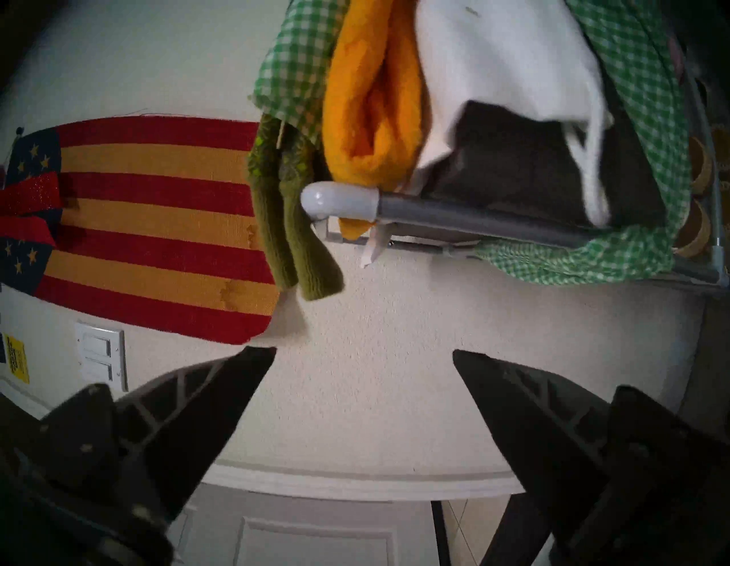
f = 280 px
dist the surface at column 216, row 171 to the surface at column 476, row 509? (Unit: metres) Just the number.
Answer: 1.156
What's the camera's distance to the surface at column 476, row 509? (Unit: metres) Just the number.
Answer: 0.788
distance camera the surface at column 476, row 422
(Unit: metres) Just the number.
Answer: 0.467
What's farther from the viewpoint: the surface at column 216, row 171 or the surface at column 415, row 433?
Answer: surface at column 415, row 433
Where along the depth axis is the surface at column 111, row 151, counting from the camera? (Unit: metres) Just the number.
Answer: 0.379
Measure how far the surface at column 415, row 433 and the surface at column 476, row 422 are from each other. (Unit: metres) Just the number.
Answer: 0.113
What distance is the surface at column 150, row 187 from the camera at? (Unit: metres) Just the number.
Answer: 0.390
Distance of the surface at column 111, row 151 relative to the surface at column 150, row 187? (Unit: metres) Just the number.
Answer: 0.113
